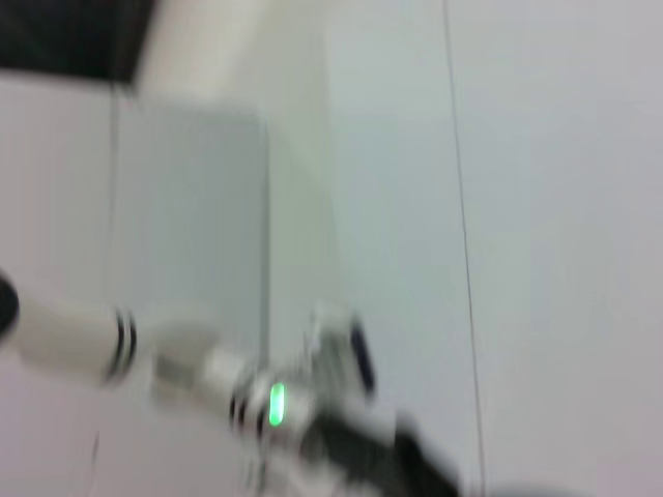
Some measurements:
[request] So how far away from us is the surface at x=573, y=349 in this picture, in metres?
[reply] 0.651 metres
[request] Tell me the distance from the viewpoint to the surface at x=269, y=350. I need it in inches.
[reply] 55.6 inches
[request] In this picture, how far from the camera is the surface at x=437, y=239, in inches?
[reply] 34.5 inches
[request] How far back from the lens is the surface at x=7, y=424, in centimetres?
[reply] 119.6 centimetres
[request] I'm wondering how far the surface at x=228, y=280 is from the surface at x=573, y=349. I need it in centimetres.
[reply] 95.6 centimetres
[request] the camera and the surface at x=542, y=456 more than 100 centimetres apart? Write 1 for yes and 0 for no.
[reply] 0
